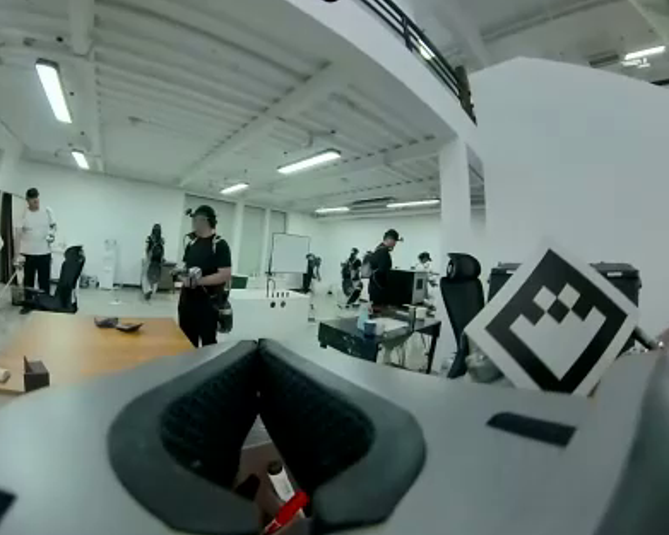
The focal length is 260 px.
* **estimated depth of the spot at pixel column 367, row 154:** 4.00 m
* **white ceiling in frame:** Y
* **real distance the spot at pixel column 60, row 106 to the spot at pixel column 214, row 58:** 1.77 m
